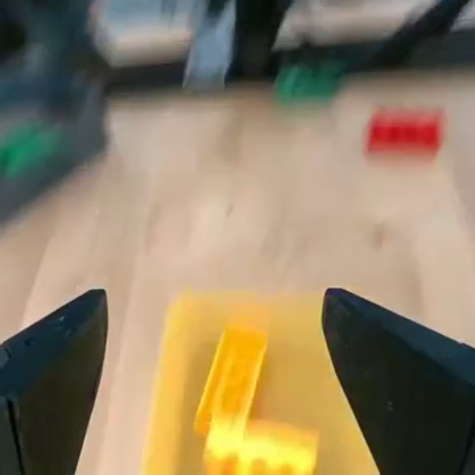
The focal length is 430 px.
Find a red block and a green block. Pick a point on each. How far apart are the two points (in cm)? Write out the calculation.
Red block: at (404, 131), depth ≈ 39.0 cm
Green block: at (41, 144), depth ≈ 41.8 cm
Offset across the image ≈ 34.2 cm
Depth offset = 41.8 - 39.0 = 2.8 cm
Distance = √(offset across the image² + depth offset²) = √(34.2² + 2.8²) = 34.3 cm
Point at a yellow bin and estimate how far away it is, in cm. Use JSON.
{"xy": [298, 400], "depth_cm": 29.2}
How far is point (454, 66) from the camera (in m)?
0.45
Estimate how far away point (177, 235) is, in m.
0.39
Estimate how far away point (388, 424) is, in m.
0.08
